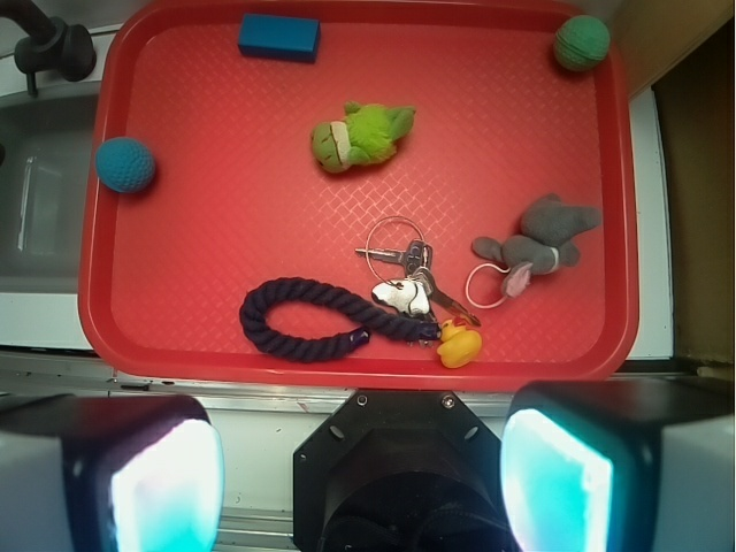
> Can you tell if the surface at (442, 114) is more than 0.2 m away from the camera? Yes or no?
Yes.
